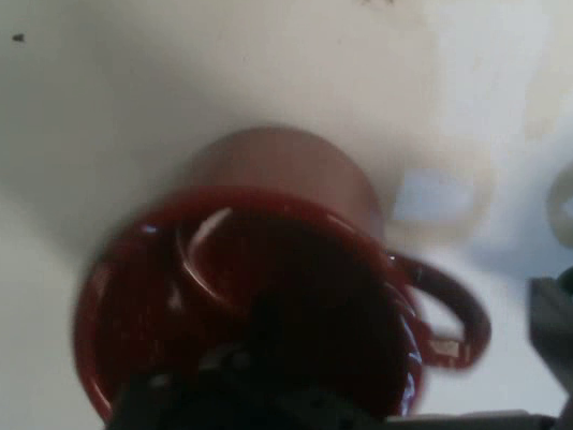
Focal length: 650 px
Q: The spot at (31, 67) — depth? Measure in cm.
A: Roughly 24.7 centimetres.
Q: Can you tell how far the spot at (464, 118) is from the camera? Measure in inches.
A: The spot at (464, 118) sits about 9.5 inches away.
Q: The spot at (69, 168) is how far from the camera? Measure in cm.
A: Its depth is about 26.3 centimetres.
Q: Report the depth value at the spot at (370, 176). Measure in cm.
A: It's 25.2 centimetres away.
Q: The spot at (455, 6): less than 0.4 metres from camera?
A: Yes
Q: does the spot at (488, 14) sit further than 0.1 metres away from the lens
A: Yes
